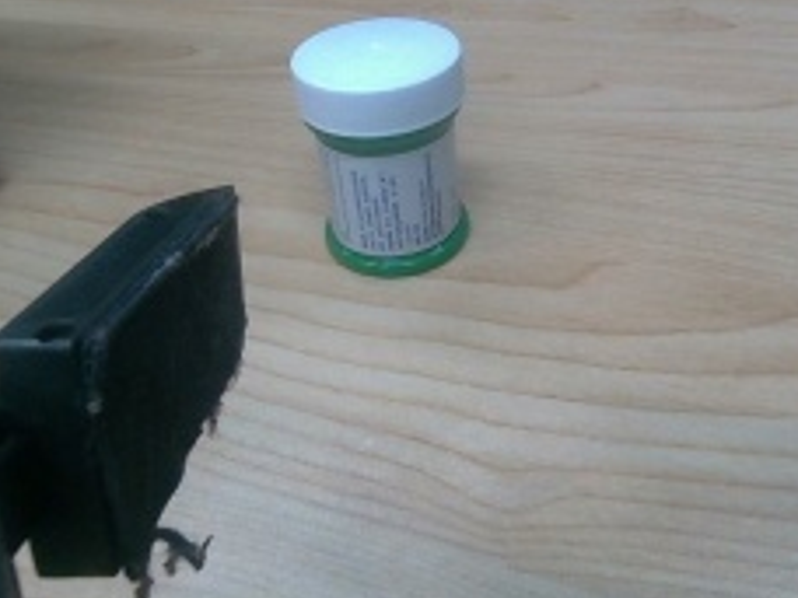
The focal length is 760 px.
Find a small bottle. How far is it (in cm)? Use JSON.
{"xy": [379, 68], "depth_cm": 16.8}
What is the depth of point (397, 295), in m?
0.19
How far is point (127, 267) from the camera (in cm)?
7.6
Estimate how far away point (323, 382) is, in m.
0.17
